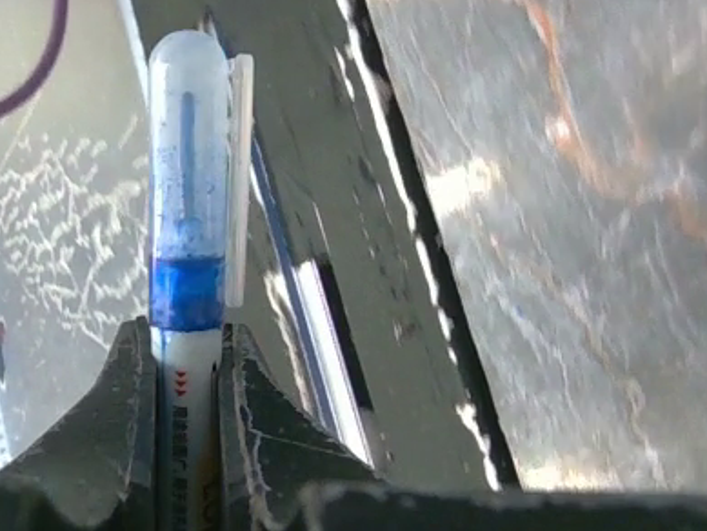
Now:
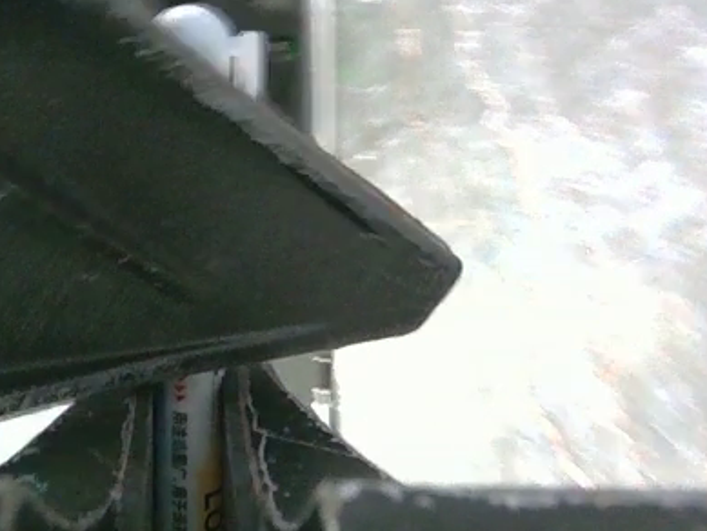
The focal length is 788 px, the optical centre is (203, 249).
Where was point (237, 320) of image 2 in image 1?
moved
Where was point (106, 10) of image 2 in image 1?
moved
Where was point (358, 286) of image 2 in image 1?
moved
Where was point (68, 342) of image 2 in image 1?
moved
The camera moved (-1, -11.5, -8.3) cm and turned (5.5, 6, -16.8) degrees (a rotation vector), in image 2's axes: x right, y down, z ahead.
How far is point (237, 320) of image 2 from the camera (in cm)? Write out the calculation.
In image 1: it moved, so can't triangulate
Depth ≈ 10.2 cm
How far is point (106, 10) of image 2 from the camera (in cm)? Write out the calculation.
In image 1: it moved, so can't triangulate
Depth ≈ 8.4 cm
